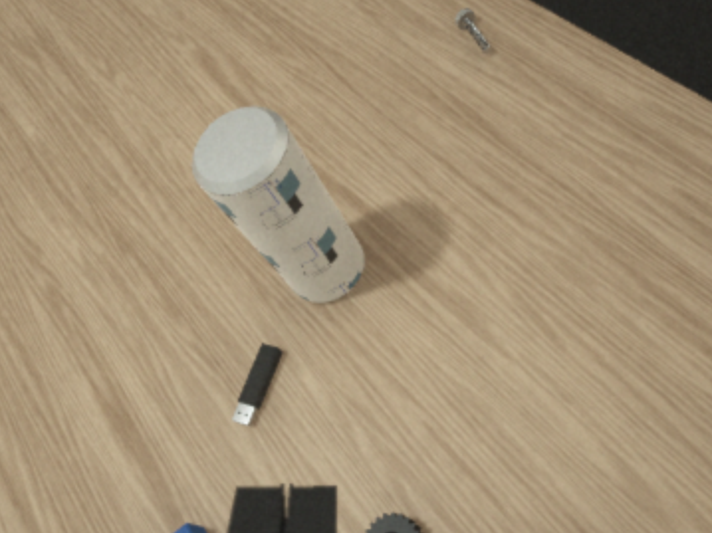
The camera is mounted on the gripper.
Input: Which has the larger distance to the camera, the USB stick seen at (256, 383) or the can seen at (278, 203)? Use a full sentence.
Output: Between the USB stick seen at (256, 383) and the can seen at (278, 203), the more distant from the lens is the USB stick.
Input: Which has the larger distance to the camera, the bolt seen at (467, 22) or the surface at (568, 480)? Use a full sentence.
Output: Between the bolt seen at (467, 22) and the surface at (568, 480), the more distant from the lens is the bolt seen at (467, 22).
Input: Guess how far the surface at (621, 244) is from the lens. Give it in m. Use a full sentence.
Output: The estimated depth of the surface at (621, 244) from the camera is 0.398 metres.
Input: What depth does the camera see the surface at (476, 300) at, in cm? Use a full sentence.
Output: In camera coordinates, the surface at (476, 300) has a depth of 41.0 centimetres.
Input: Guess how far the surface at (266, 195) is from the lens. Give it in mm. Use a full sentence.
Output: The camera sees the surface at (266, 195) at a depth of 339 millimetres.
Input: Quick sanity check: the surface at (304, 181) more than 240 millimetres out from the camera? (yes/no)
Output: yes
